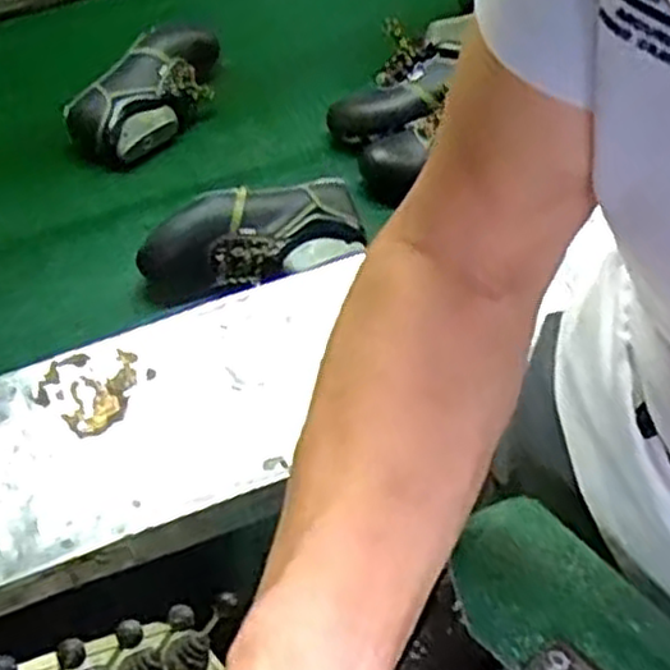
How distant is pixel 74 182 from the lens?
1.105m

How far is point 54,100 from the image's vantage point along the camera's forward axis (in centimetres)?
144.4

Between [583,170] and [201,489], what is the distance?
1.832 ft

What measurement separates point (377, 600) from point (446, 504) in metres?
0.053

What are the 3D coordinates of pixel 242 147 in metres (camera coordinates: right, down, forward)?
(-0.137, -0.273, 1.281)

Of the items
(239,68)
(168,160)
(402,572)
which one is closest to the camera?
(402,572)

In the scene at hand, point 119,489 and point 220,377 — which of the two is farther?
point 220,377

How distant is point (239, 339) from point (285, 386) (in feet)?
0.260

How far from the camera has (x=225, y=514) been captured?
81.4 centimetres

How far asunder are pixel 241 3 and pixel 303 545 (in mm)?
1131

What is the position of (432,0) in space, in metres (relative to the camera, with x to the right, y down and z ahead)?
(0.158, -0.555, 1.501)

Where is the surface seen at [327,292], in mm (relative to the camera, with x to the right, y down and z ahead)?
(-9, -47, 974)

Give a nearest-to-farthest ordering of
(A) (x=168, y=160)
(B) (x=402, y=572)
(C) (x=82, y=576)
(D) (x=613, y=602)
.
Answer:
(B) (x=402, y=572) < (D) (x=613, y=602) < (C) (x=82, y=576) < (A) (x=168, y=160)

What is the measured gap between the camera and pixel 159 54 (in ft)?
3.927

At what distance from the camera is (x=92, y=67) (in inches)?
57.68

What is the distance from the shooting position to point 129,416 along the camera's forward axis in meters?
0.857

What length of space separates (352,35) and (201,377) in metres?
0.776

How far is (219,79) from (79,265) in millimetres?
383

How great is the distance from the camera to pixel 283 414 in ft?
2.842

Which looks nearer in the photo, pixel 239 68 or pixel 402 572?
pixel 402 572

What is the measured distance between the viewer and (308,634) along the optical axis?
33.0 cm

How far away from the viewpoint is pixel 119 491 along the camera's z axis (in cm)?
80.4

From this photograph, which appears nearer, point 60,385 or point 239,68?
point 60,385
